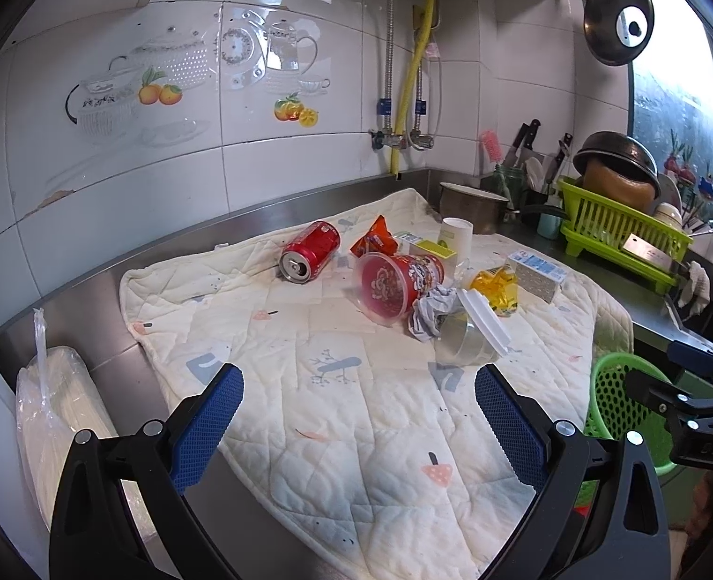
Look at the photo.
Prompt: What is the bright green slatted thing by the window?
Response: It is a plastic dish rack holding pots and other kitchenware.

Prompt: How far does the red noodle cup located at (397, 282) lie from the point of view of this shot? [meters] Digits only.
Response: 0.348

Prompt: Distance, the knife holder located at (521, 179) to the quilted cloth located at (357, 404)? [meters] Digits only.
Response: 0.800

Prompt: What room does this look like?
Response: A kitchen

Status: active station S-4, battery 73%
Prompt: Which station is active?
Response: S-4

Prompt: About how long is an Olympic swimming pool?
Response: 50 metres

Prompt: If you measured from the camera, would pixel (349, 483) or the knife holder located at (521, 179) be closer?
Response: pixel (349, 483)

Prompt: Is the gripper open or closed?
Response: Open

